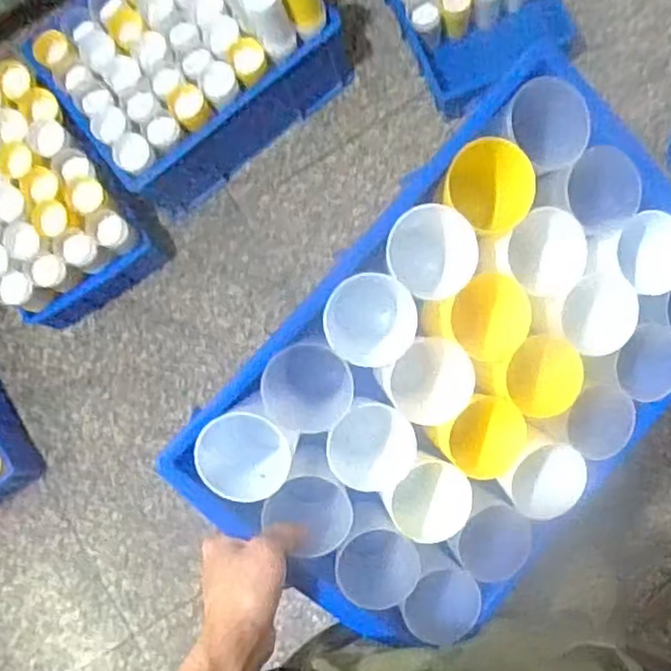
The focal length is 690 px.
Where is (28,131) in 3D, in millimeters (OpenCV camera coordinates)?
(-490, -321, 1293)

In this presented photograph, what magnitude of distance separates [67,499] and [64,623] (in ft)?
0.76

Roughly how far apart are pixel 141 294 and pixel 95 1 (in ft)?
1.59

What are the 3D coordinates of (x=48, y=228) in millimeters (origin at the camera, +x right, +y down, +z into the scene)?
(-465, -166, 1283)

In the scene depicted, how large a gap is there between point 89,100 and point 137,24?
0.15 metres

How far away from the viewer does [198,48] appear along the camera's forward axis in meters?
1.27

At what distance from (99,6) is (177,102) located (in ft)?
0.72

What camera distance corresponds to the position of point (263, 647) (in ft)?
1.43

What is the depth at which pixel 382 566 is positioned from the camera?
1.835 ft

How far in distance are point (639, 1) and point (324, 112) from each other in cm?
60.1

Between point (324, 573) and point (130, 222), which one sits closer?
point (324, 573)

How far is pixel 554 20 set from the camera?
1.27 meters

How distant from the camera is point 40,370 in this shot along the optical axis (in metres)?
1.42

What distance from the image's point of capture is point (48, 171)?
1.28 meters

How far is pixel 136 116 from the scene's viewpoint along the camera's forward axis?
1263 mm

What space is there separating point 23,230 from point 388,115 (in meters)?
0.67

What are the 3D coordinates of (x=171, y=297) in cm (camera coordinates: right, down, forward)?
(-29.9, -6.0, 140.2)

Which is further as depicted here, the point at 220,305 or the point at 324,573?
the point at 220,305

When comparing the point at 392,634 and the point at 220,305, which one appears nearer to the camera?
the point at 392,634

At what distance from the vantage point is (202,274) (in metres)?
1.41

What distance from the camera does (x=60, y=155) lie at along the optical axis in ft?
4.20
